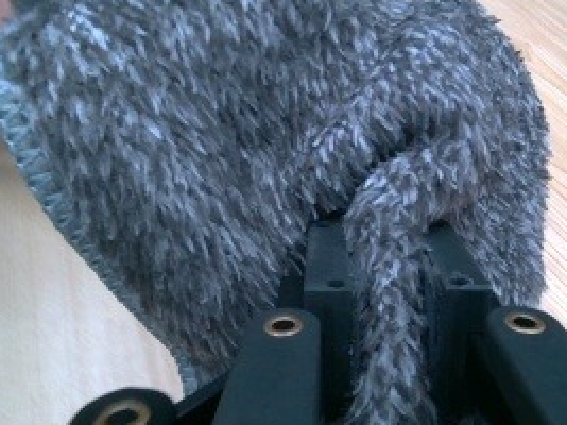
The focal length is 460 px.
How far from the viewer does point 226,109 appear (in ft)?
0.30

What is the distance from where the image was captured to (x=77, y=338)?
21.5cm

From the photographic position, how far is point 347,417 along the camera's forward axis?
0.07 m

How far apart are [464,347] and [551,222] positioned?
0.720ft

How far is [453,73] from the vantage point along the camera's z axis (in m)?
0.09

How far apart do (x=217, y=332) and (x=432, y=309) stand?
0.135 feet

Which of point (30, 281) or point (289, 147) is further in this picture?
point (30, 281)

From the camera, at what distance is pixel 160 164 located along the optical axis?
0.09m

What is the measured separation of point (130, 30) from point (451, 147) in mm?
65

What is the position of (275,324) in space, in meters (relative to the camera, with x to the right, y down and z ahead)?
(-0.001, 0.017, 0.071)

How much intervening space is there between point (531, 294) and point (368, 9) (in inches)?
2.88

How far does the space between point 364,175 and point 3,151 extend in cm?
27.0

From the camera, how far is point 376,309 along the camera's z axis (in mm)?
80

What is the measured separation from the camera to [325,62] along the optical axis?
3.68 inches

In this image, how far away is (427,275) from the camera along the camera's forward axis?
3.14 inches

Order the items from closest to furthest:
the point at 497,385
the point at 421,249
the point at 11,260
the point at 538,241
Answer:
the point at 497,385 < the point at 421,249 < the point at 538,241 < the point at 11,260

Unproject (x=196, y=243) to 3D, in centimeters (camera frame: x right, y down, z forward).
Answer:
(-1.6, 0.6, 9.0)

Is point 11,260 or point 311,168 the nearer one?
point 311,168

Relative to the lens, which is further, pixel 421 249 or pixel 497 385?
pixel 421 249

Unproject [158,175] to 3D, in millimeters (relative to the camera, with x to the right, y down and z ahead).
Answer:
(-23, -7, 89)

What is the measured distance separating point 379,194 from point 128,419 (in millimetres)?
56

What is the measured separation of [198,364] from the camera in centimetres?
9.2

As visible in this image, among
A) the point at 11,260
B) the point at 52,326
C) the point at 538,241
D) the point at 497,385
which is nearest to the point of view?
the point at 497,385
